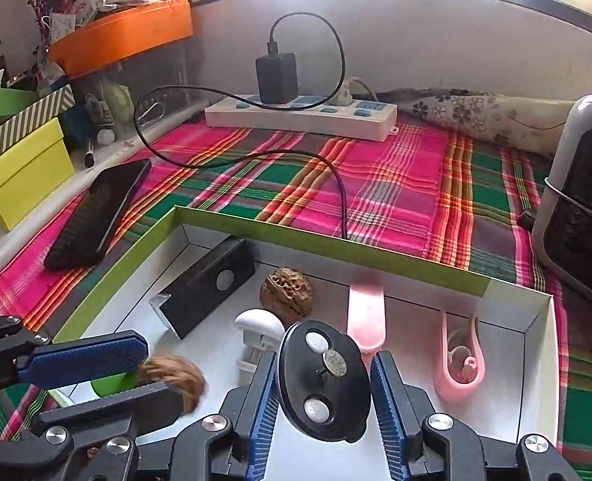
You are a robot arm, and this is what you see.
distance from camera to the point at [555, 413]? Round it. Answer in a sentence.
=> The point at [555, 413] sits 3 inches from the camera.
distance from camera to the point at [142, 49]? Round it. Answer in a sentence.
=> The point at [142, 49] sits 16 inches from the camera.
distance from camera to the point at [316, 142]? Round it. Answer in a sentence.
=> The point at [316, 142] sits 14 inches from the camera.
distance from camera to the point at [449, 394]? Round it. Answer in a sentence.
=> The point at [449, 394] sits 5 inches from the camera.
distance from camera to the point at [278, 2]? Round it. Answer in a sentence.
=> The point at [278, 2] sits 16 inches from the camera.
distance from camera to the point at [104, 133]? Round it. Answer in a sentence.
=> The point at [104, 133] sits 18 inches from the camera.
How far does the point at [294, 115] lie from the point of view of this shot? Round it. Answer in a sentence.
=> From the look of it, the point at [294, 115] is 15 inches from the camera.
